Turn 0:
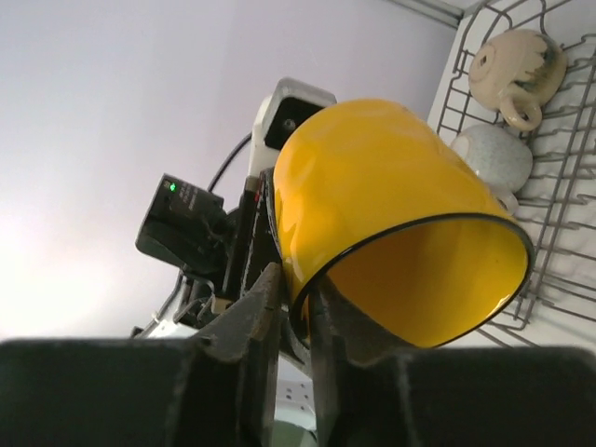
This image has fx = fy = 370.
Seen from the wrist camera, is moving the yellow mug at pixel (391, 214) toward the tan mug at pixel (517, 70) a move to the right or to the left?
right
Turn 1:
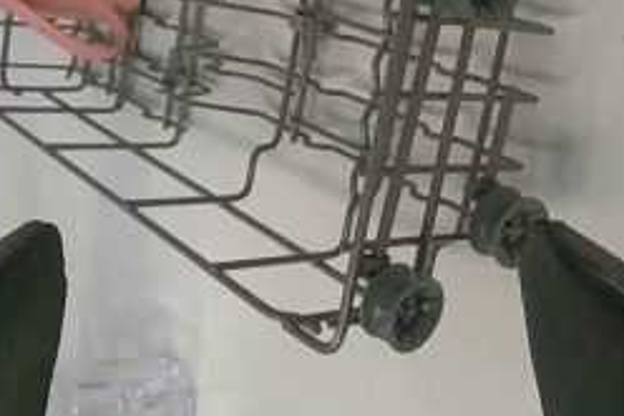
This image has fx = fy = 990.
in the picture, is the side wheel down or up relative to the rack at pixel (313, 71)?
down
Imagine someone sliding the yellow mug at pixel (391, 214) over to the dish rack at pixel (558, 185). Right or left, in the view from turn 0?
right
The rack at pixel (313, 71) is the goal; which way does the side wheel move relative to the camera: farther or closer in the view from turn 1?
farther
